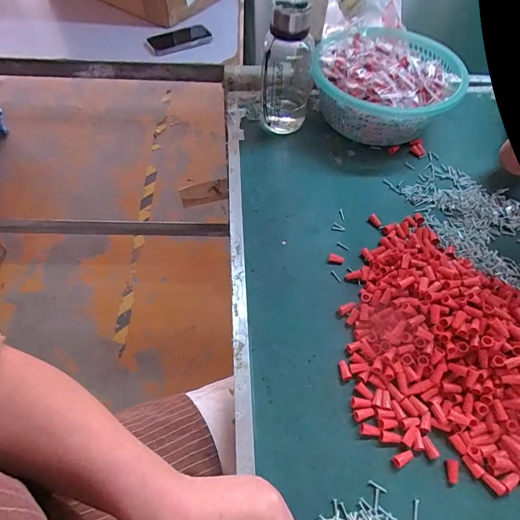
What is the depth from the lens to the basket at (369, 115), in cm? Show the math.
Edge pixels: (313, 81), (468, 81)
Physical size across the line of sight ~ 30.6 cm
Size in the image = 468 - 313 = 155 px
Focal length ~ 350 px
Distance from the camera = focal length * physical size / size in the image = 350 * 30.6 / 155 = 69.1 cm
